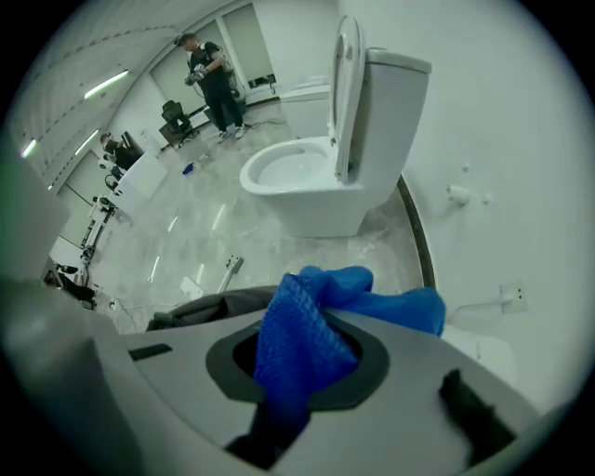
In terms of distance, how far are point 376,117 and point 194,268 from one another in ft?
3.774

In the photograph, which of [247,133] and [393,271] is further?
[247,133]

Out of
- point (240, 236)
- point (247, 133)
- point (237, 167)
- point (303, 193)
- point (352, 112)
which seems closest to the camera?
point (352, 112)

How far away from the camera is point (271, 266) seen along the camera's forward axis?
72.9 cm

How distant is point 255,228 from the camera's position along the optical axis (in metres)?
0.863

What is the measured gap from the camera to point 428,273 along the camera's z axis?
1.700 ft

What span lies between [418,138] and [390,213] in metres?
0.445

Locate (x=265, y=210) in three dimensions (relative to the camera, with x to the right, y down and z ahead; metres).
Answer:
(-0.255, -0.189, 0.917)

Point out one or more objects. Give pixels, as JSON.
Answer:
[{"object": "cloth", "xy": [390, 306]}]

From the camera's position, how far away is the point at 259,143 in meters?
1.416

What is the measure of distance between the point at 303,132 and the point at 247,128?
1326 millimetres

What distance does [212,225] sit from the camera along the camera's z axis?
945 millimetres

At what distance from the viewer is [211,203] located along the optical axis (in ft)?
3.504

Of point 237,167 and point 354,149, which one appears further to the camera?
point 237,167

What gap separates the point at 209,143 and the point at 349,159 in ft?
8.808

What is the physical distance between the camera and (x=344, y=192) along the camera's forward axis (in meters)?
0.415

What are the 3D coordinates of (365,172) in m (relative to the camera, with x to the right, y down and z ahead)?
(0.167, -0.177, 0.335)

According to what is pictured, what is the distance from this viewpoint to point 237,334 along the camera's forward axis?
0.207 ft
